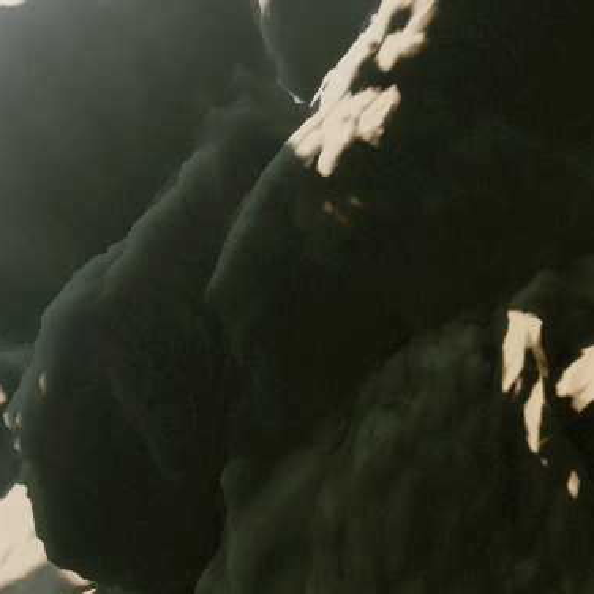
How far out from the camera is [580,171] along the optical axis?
1893 centimetres

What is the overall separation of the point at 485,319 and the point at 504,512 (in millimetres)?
6218

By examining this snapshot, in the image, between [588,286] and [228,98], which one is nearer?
[588,286]

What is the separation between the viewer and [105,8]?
39903mm

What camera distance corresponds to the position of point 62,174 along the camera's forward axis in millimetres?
39160

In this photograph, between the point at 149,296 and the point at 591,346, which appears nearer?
the point at 591,346

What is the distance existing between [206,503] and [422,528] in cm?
1801

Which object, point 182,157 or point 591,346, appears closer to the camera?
point 591,346

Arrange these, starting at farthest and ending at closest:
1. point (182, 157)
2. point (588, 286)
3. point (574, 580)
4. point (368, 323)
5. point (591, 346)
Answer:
point (182, 157) > point (368, 323) > point (588, 286) > point (591, 346) > point (574, 580)

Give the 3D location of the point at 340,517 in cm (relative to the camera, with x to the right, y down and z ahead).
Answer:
(156, 813, 2062)

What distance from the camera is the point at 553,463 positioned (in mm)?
15249

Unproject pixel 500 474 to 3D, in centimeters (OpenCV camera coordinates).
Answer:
(601, 514, 1633)

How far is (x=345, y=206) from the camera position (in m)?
21.0

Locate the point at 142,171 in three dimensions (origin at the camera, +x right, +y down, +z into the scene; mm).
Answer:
(-13217, -10866, 41466)

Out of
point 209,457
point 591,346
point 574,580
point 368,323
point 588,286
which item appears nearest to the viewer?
point 574,580

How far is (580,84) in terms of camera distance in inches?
785

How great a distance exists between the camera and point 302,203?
22.4 meters

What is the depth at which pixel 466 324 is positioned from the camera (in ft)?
63.5

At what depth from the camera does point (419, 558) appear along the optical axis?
1777 cm

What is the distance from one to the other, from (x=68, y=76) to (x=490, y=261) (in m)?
35.7

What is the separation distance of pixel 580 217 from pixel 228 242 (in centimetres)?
1473

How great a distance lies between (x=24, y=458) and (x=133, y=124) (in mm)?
27505

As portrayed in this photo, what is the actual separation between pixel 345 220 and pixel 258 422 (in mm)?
12174
